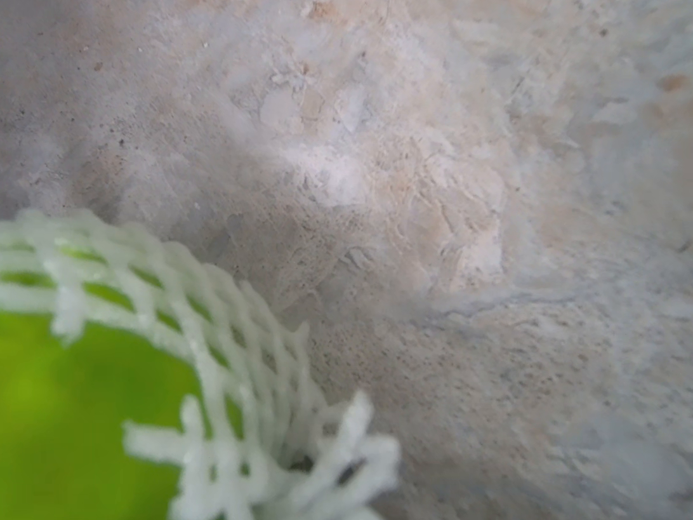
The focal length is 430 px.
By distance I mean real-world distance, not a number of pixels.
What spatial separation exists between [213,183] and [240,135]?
16 millimetres

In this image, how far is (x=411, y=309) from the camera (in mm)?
108

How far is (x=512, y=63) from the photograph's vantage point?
0.370 feet

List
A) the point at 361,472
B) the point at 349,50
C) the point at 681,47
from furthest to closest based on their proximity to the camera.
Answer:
the point at 349,50, the point at 681,47, the point at 361,472

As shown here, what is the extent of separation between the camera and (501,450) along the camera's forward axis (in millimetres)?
97

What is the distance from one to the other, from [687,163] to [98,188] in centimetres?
16.7

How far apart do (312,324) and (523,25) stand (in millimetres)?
93

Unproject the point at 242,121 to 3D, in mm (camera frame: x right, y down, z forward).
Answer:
(-33, -41, 131)

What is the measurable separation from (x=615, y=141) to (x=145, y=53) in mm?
150

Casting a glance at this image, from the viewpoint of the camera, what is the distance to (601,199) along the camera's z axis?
102 millimetres

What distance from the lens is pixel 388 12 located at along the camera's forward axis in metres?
0.125

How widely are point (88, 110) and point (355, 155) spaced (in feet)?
0.347

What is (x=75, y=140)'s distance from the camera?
0.490 ft

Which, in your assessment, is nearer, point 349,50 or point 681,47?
point 681,47

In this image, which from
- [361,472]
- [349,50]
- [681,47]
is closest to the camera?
[361,472]

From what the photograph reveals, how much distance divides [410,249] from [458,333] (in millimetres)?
22

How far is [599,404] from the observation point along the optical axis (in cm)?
9.4

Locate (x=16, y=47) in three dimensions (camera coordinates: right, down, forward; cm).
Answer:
(-14.1, -8.4, 16.8)

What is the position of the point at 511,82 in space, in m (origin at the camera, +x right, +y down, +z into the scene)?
(0.042, -0.043, 0.112)

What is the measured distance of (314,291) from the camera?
0.377ft

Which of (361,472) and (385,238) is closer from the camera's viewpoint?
(361,472)

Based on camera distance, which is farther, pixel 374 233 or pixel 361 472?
pixel 374 233

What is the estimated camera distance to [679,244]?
0.096 meters
